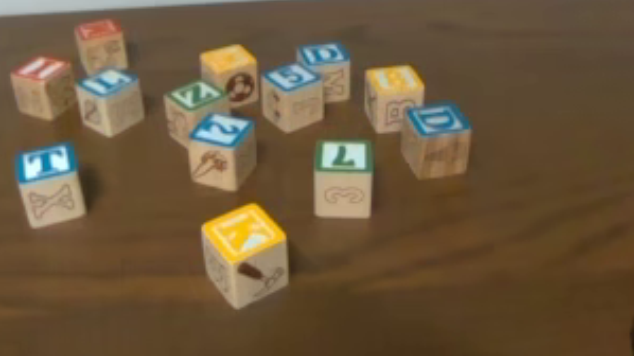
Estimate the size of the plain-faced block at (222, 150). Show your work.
Actual size ≈ 4.2 cm
Edges: (222, 115), (222, 189)
Size in pixels = 189 − 115 = 74 px
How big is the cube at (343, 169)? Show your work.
Actual size ≈ 4.1 cm
Edges: (343, 140), (343, 217)
Size in pixels = 217 − 140 = 77 px
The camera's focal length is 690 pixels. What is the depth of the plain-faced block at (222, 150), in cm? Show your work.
Distance = focal length × actual size ÷ size in pixels = 690 × 4.2 ÷ 74 = 39.2 cm
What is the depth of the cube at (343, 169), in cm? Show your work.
Distance = focal length × actual size ÷ size in pixels = 690 × 4.1 ÷ 77 = 36.7 cm
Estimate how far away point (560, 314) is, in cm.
30.7
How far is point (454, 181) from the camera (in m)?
0.392
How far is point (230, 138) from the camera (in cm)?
37.8
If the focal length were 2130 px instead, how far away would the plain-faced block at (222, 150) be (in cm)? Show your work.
Distance = focal length × actual size ÷ size in pixels = 2130 × 4.2 ÷ 74 = 120.9 cm
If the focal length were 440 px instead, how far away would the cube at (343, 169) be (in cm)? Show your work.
Distance = focal length × actual size ÷ size in pixels = 440 × 4.1 ÷ 77 = 23.4 cm
